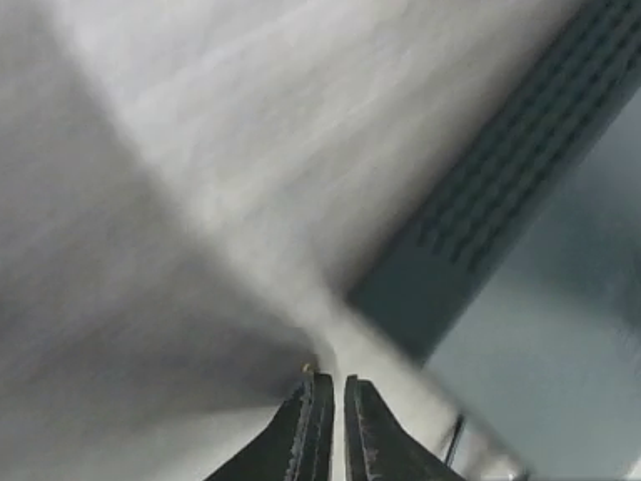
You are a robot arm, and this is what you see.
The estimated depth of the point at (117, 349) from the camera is 4.7 inches.
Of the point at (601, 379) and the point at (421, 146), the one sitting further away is the point at (601, 379).
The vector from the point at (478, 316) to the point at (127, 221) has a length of 2.8 inches.
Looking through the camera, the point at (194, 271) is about 4.8 inches away.
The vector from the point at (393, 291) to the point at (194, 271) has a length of 1.7 inches.
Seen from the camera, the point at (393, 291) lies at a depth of 5.6 inches.
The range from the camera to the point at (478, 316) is 5.2 inches.
